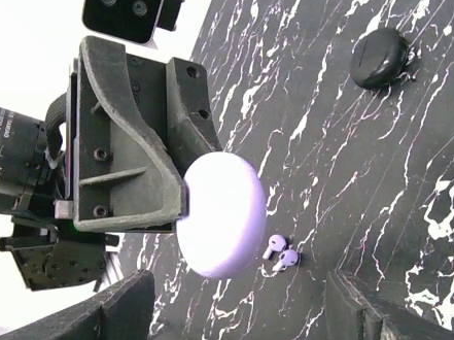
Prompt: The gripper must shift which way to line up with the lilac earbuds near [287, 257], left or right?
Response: Right

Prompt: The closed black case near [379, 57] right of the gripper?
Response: Yes

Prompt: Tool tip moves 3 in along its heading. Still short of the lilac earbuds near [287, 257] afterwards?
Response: Yes

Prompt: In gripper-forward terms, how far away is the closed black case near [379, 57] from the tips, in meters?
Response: 0.218 m

